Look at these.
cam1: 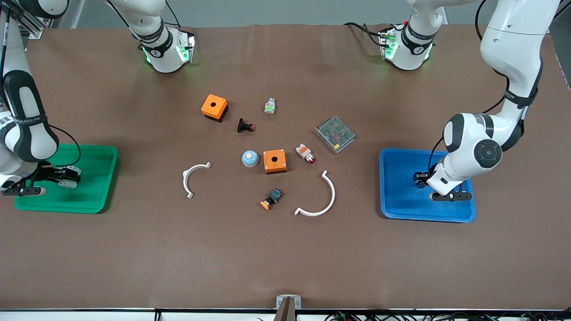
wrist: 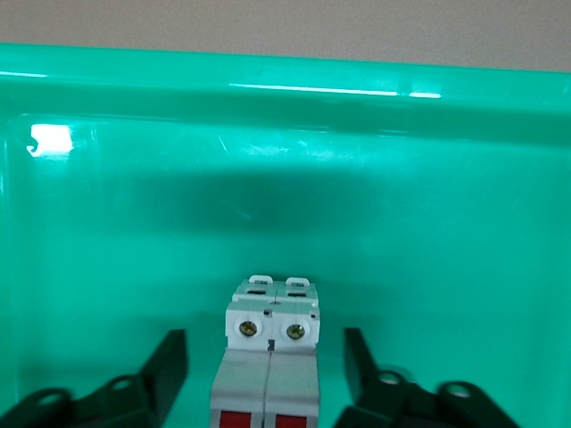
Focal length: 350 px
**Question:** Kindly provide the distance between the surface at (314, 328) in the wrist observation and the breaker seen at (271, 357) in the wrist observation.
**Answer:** 2.0 centimeters

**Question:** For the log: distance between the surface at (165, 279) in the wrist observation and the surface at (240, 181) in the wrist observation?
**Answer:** 6.4 centimeters

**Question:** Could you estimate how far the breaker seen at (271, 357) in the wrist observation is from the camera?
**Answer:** 13.2 centimeters

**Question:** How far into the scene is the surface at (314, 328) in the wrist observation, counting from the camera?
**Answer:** 13.4 centimeters

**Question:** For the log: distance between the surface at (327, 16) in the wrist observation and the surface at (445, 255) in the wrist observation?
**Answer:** 12.6 centimeters

